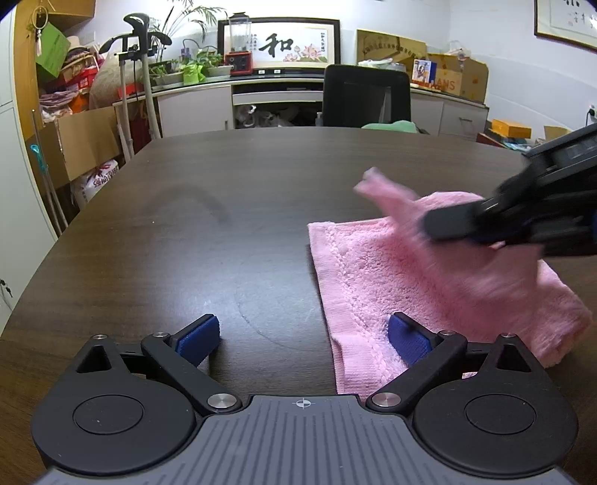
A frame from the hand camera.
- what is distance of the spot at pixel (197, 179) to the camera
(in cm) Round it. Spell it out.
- Thirty-four centimetres
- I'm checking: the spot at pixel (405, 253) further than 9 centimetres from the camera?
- Yes
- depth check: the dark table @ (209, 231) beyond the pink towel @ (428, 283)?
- Yes
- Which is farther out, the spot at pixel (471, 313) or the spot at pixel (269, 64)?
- The spot at pixel (269, 64)
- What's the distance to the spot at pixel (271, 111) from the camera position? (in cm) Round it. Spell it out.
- One hundred fifty-three centimetres
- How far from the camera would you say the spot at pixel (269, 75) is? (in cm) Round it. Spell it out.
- One hundred forty-five centimetres
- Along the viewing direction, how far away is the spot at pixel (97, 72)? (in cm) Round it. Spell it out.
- One hundred twelve centimetres
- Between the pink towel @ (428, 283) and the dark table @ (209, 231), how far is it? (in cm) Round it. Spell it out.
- Nineteen centimetres
